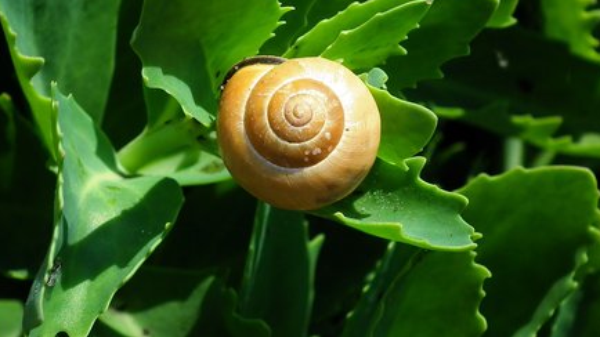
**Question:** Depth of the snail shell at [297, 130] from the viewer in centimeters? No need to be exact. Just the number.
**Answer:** 20

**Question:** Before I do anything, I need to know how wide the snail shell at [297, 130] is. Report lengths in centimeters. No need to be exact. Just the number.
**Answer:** 2

